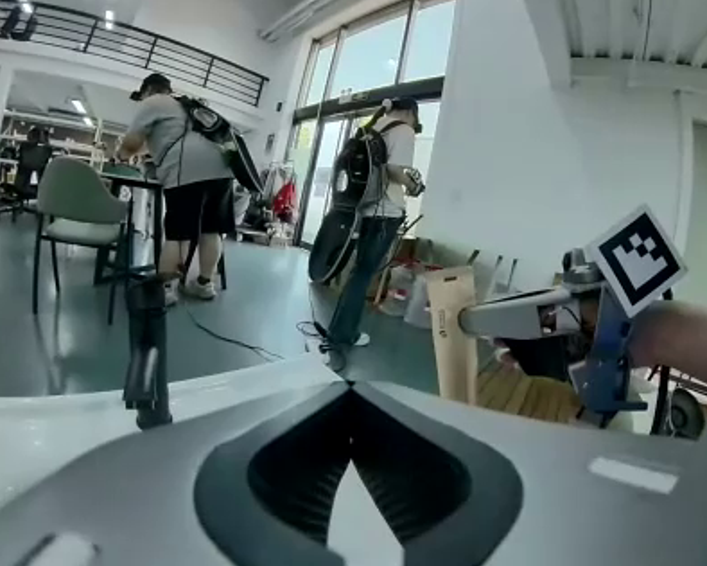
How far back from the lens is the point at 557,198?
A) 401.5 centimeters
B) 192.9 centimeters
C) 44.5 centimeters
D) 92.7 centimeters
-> B
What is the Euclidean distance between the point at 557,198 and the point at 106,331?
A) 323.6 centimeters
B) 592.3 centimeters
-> A
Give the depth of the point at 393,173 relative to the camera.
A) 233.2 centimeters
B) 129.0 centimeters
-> B
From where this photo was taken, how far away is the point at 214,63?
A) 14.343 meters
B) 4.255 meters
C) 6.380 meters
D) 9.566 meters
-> B
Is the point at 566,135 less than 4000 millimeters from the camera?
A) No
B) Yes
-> B
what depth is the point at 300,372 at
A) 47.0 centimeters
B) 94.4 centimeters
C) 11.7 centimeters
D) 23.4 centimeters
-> A
